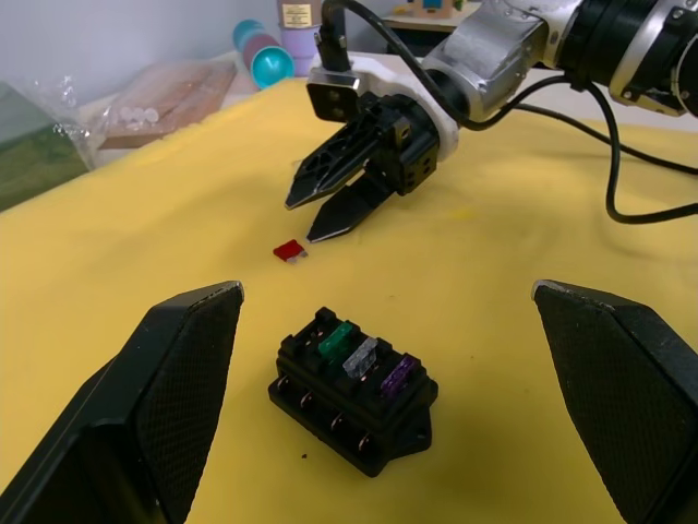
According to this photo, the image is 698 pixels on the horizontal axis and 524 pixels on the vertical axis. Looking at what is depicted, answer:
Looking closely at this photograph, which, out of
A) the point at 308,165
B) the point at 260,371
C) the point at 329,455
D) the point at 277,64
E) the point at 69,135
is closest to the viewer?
the point at 329,455

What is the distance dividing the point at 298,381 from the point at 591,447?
13.0 centimetres

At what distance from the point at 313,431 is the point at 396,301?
0.09 metres

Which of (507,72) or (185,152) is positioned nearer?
(507,72)

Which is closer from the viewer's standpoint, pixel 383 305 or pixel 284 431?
pixel 284 431

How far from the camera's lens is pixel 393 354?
0.610 feet

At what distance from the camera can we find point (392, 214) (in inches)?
12.76

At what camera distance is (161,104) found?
521 mm

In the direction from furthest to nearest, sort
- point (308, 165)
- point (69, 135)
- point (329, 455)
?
point (69, 135) → point (308, 165) → point (329, 455)

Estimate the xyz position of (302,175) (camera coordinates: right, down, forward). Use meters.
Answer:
(-0.029, -0.051, 0.260)

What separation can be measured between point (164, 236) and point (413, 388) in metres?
0.23

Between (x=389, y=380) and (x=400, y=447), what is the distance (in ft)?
0.10

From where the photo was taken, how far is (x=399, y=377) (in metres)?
0.17

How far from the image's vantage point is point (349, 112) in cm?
29.6

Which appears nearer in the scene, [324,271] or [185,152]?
[324,271]

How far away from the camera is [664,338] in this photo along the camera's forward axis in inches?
2.70

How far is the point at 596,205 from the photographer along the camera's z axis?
1.054ft

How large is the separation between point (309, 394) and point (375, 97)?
0.20m

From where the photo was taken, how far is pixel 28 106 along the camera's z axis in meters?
0.41

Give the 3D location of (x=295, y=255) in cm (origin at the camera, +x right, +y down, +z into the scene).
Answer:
(-3.7, -0.3, 28.9)

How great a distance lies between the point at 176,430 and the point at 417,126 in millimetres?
247

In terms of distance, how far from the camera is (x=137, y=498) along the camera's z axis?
0.06 metres

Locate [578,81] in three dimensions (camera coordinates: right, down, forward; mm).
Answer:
(160, -126, 300)
